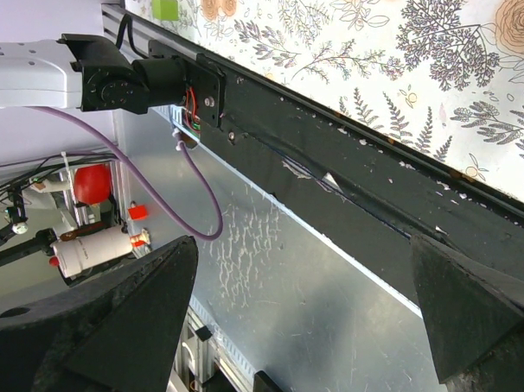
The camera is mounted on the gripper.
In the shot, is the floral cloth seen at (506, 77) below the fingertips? no
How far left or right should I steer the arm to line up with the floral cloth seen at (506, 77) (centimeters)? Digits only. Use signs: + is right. +13.3
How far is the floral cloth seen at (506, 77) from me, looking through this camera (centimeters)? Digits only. 24.3
